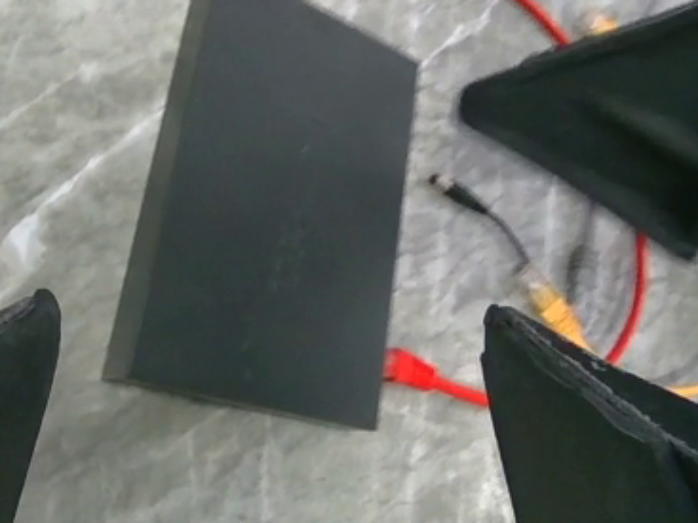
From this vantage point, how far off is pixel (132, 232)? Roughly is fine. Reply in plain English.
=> I'd estimate 259 mm.
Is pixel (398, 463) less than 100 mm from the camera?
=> nope
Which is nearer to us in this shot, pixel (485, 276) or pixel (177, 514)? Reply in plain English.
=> Pixel (177, 514).
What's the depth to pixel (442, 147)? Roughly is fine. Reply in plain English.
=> About 360 mm from the camera.
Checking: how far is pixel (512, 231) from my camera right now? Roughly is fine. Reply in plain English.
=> Depth: 381 mm.
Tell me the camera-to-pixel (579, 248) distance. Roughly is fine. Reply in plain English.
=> That's 409 mm.
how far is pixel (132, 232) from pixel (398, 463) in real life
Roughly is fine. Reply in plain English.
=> Estimated: 145 mm.
